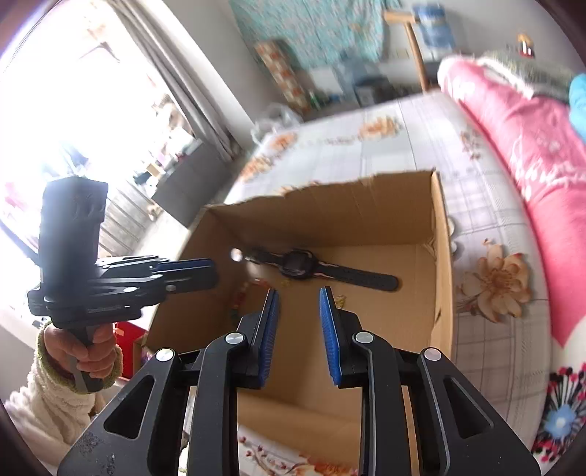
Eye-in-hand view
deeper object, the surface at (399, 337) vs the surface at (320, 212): The surface at (320, 212).
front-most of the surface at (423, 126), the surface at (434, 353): The surface at (434, 353).
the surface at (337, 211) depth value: 215 mm.
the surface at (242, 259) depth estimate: 318 mm.
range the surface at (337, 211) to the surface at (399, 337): 133 mm.
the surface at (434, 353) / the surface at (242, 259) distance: 288 mm.
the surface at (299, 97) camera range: 1544 mm.
